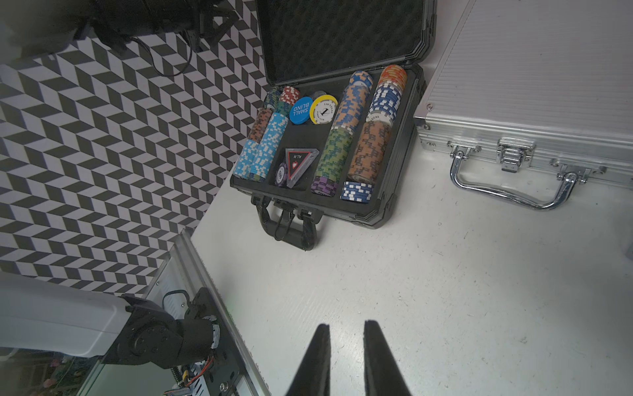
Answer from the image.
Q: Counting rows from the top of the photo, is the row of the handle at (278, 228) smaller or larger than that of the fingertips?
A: smaller
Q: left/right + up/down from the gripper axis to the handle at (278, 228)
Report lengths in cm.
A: 7.5 cm to the left, 9.9 cm down
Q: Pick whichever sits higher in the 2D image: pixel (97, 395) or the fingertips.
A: the fingertips
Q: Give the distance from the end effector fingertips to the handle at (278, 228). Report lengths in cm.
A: approximately 25.9 cm
